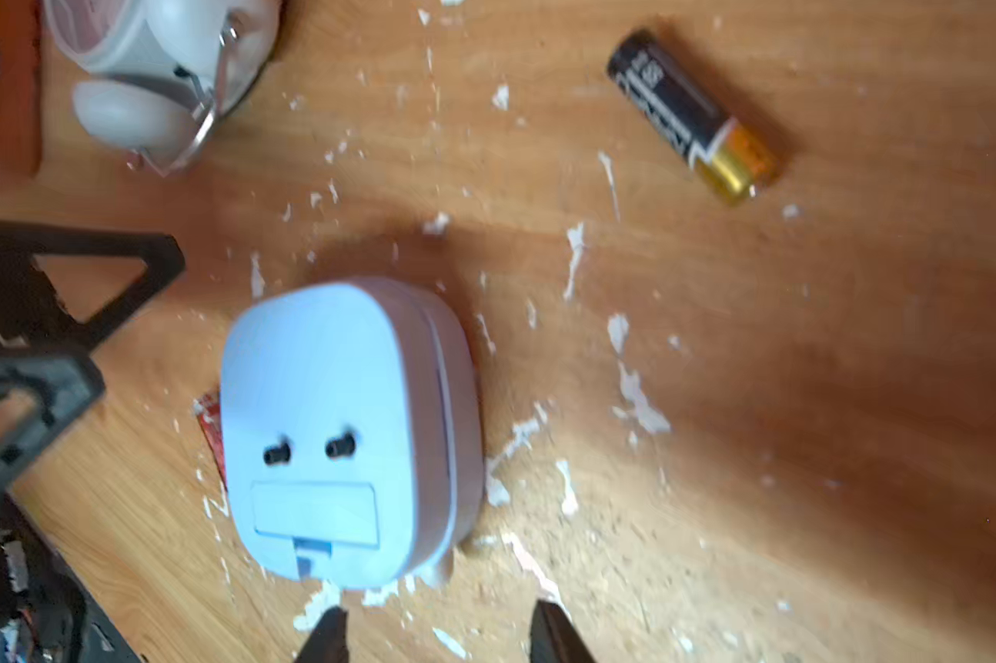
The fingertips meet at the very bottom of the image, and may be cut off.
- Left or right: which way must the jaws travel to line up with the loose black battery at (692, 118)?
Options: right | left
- right
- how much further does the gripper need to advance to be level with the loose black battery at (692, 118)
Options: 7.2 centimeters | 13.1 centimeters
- 7.2 centimeters
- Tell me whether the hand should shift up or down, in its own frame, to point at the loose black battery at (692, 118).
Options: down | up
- up
